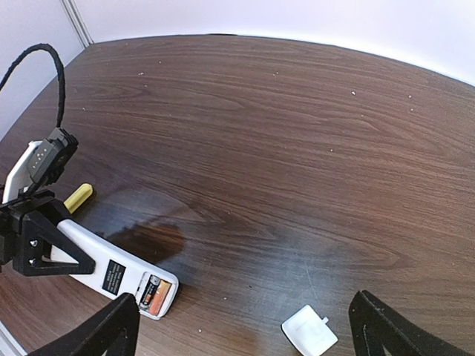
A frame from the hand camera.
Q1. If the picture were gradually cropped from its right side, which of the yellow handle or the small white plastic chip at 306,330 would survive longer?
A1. the yellow handle

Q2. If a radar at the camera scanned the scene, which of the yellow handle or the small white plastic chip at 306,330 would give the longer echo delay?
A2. the yellow handle

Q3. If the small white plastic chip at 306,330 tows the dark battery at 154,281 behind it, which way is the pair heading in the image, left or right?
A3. right

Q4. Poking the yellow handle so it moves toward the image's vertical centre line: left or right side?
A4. left

